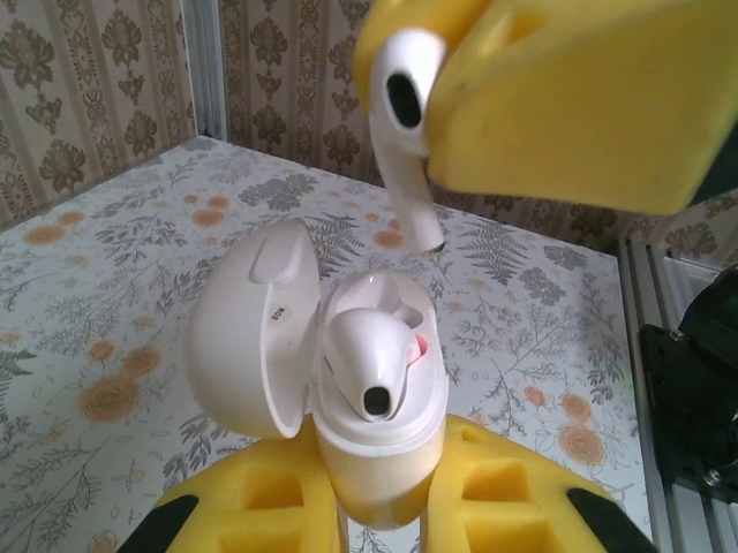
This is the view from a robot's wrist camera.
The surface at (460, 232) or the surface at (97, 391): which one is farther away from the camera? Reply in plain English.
Ranking the surface at (460, 232) and the surface at (97, 391) by depth, the farther comes out as the surface at (460, 232).
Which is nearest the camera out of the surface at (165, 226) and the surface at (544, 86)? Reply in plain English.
Looking at the surface at (165, 226) and the surface at (544, 86), the camera sits closer to the surface at (544, 86).
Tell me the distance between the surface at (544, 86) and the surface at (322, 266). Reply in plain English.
The segment joining the surface at (544, 86) and the surface at (322, 266) has a length of 49.4 centimeters.
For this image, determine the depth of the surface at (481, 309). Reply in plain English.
The picture puts the surface at (481, 309) at a depth of 51.4 centimeters.
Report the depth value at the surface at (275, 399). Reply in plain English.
The picture puts the surface at (275, 399) at a depth of 6.0 centimeters.
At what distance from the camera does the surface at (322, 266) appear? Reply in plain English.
Measured from the camera, the surface at (322, 266) is 53.6 centimeters away.
